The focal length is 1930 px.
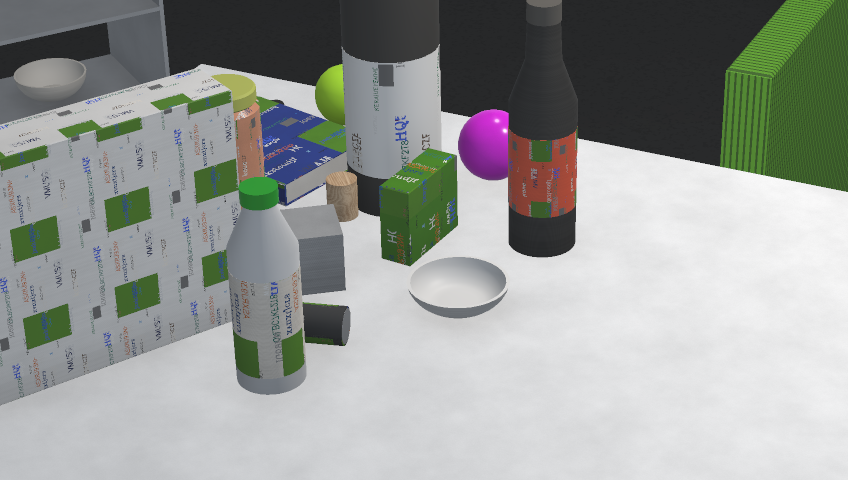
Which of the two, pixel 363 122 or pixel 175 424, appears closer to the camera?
pixel 175 424

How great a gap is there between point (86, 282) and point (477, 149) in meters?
0.433

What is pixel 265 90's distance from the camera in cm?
201.2

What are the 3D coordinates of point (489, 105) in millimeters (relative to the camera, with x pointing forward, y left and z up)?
(3769, -128, 263)

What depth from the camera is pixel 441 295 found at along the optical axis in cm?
163.8

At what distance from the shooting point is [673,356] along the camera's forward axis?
155.6 cm

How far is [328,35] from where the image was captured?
408.3 centimetres

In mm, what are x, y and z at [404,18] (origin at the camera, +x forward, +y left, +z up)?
(1672, 17, 192)

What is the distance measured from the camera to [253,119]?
1.708 meters

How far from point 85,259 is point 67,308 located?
1.68 inches

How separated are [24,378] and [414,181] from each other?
14.89 inches

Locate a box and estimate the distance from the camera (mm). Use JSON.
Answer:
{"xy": [418, 206], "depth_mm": 1675}

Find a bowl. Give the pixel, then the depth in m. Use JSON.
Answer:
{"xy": [458, 285], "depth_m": 1.651}

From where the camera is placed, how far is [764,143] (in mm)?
2607

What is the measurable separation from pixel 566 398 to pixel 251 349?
0.817ft

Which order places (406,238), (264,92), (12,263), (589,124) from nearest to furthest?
(12,263), (406,238), (264,92), (589,124)

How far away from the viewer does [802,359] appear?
1.548 metres

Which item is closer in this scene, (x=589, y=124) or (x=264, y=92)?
(x=264, y=92)

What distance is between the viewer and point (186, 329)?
62.66 inches
